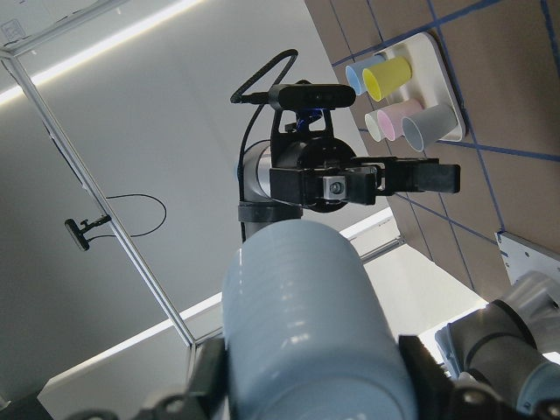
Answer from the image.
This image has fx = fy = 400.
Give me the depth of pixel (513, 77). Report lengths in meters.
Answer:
0.59
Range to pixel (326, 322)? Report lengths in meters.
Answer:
0.13
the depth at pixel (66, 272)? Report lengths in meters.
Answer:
2.35
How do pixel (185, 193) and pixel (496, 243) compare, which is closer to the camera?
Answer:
pixel (496, 243)
